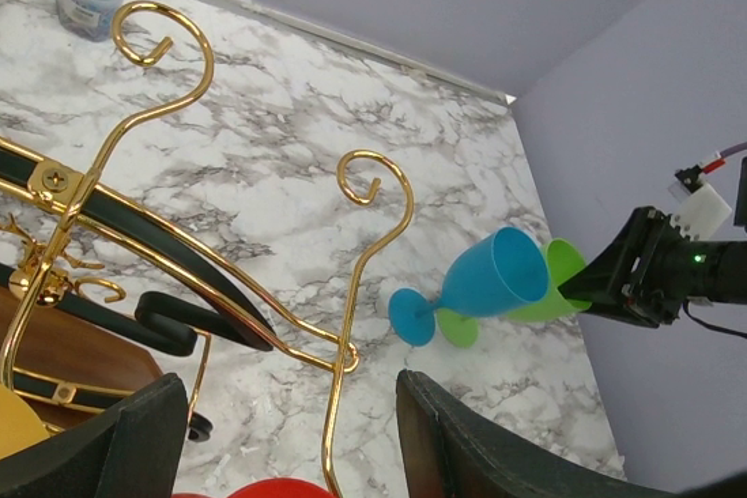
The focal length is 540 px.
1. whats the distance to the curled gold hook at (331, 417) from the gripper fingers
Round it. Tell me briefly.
About 8 cm from the curled gold hook at (331, 417).
